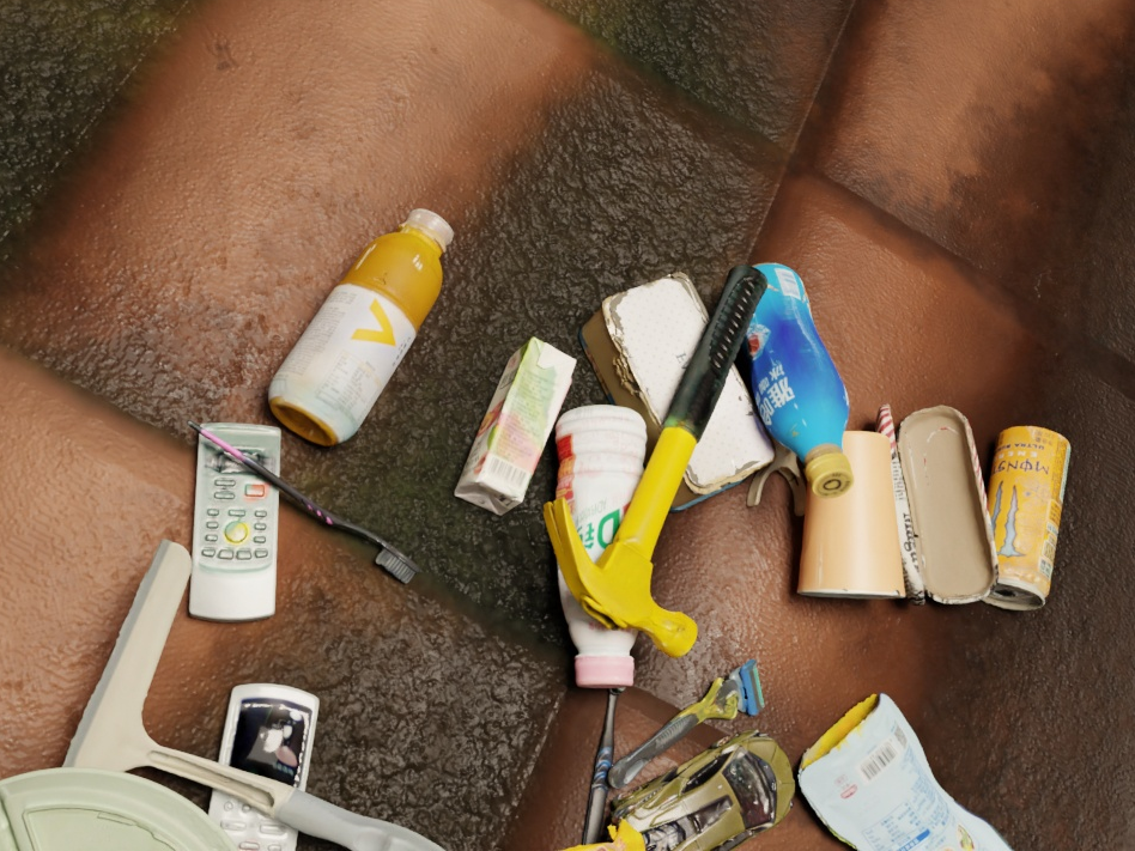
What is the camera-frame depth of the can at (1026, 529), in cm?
90.8
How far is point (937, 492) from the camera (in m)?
0.835
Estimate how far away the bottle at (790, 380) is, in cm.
82.9
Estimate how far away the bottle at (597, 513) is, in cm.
78.8
